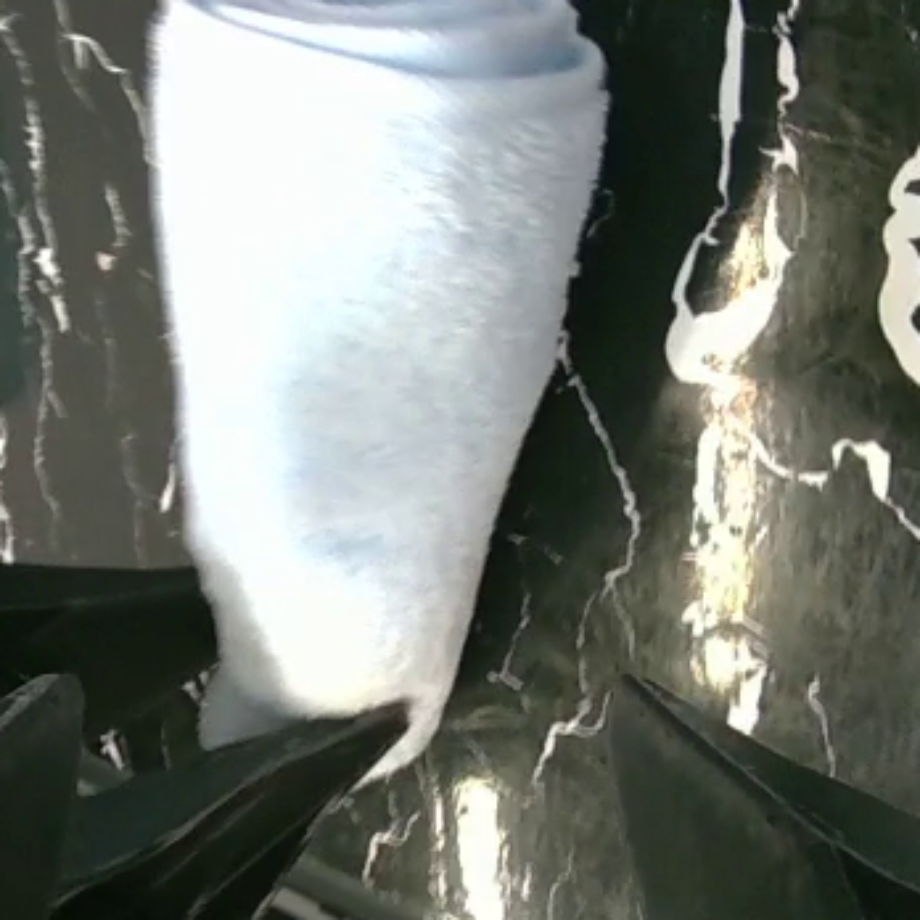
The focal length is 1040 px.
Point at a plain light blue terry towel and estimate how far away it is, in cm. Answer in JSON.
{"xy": [382, 120], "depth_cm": 15.2}
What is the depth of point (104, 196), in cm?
30.3
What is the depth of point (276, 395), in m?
0.184
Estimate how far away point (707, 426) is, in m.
0.207
